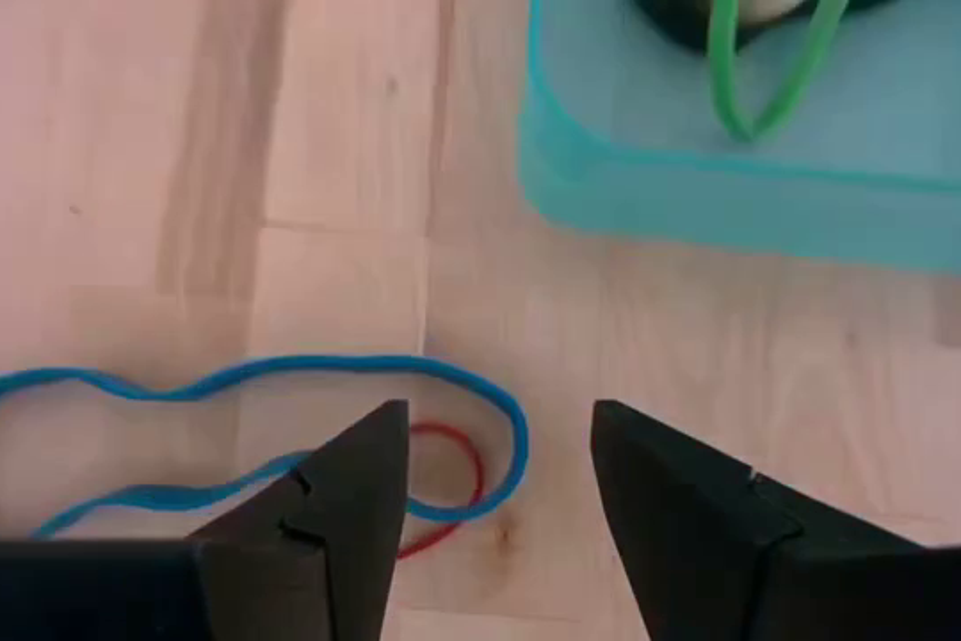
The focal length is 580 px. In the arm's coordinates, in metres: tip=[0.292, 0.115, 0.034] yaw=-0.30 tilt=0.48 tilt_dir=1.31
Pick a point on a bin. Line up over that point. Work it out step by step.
Bin: pixel (725, 161)
Spot straight below the gripper: (486, 414)
Offset right in the image: about 0.066 m
Offset up in the image: about 0.070 m
Image right, in the arm's axes = (cos(yaw), sin(yaw)) = (cos(-0.30), sin(-0.30)) = (0.955, -0.296)
Image up, in the arm's axes = (-sin(yaw), cos(yaw)) = (0.296, 0.955)
Move = offset right * image right + offset up * image up = 0.066 * (0.955, -0.296) + 0.070 * (0.296, 0.955) = (0.084, 0.047) m
Goal = tip + move = (0.292, 0.115) + (0.084, 0.047) = (0.376, 0.162) m
Distance to move = sqrt(0.084^2 + 0.047^2) = 0.096 m
Lined up to begin with (within 0.02 m)? 0.096 >= 0.02, so no
